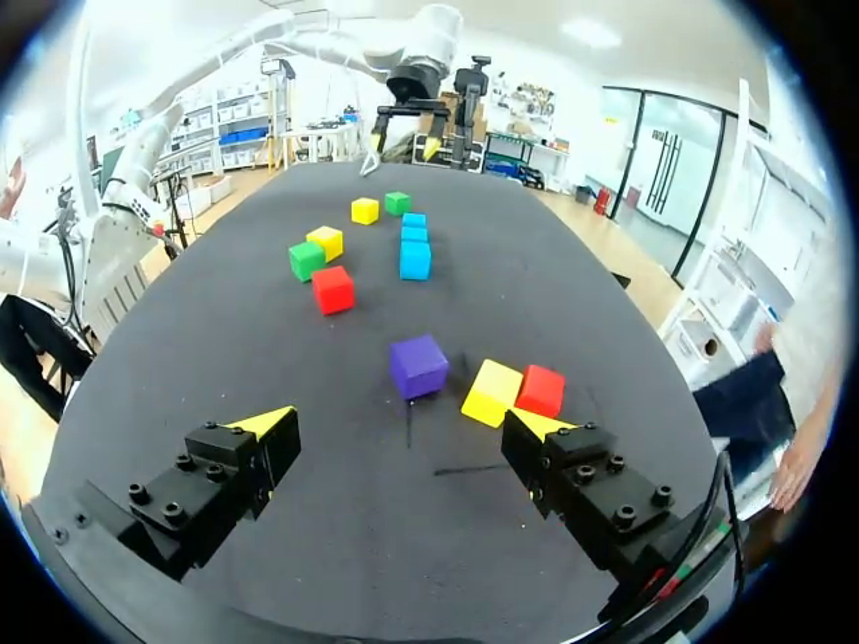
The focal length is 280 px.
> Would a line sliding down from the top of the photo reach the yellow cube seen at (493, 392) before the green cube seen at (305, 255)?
No
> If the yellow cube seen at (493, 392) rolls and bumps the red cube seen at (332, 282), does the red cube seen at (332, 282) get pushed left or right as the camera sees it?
Left
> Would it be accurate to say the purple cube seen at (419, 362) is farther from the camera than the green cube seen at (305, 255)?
No
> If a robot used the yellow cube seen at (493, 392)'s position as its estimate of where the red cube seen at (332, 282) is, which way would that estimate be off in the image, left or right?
Right
